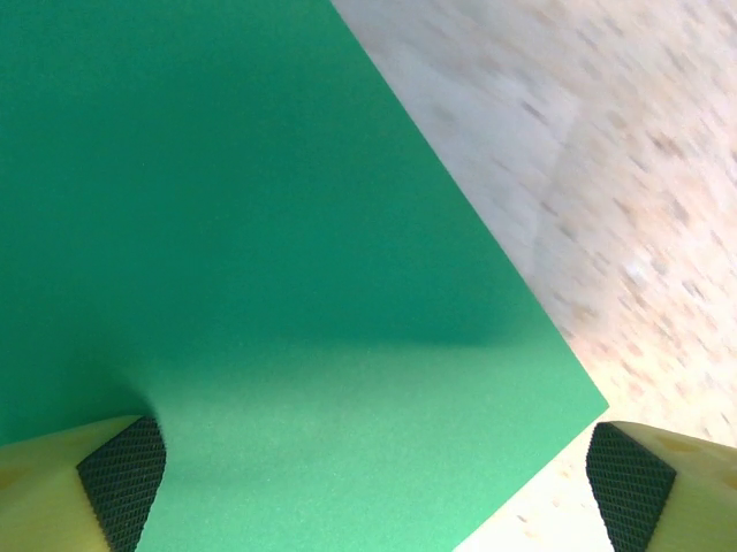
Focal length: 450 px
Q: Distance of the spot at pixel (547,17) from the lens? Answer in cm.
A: 9.4cm
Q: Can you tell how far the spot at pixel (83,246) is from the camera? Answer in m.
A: 0.081m
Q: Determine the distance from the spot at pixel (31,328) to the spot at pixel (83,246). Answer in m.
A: 0.018m
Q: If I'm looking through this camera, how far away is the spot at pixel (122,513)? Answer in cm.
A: 8.1cm
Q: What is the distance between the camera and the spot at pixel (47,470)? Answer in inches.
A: 2.7in
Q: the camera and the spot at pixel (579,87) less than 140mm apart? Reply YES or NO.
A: YES
